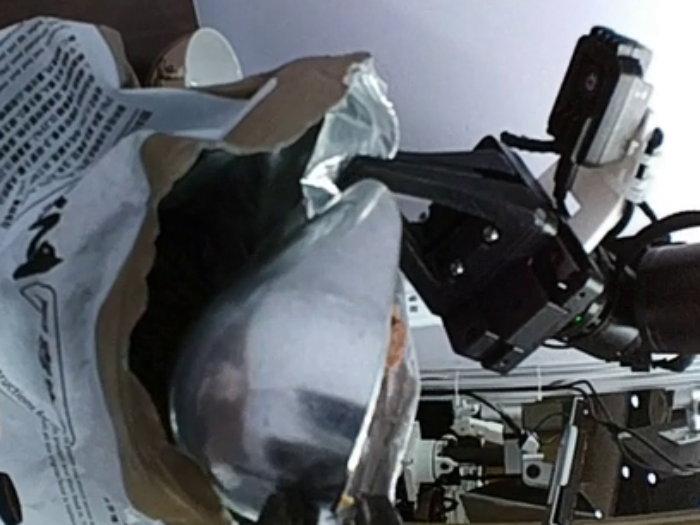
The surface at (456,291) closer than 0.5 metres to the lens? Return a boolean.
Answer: true
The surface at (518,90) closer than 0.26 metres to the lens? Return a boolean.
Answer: false
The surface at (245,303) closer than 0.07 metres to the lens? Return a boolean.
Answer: false
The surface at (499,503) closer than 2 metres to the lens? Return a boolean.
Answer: false
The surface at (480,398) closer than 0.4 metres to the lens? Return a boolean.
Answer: false
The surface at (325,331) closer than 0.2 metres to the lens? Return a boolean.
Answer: true
